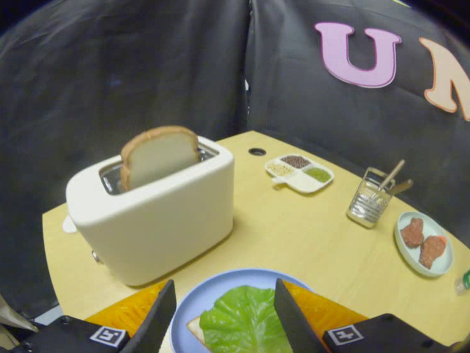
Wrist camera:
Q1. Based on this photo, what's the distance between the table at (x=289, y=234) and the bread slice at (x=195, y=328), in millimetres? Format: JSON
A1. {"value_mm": 251}

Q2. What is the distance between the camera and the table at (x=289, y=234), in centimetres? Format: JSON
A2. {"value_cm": 36.0}

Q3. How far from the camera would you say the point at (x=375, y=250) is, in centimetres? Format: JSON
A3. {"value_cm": 31.8}

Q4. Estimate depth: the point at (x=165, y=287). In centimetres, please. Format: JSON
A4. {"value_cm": 11.2}

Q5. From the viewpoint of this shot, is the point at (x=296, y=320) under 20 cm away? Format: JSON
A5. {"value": true}

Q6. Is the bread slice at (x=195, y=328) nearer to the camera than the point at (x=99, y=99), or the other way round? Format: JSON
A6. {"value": "bread slice at (x=195, y=328)"}

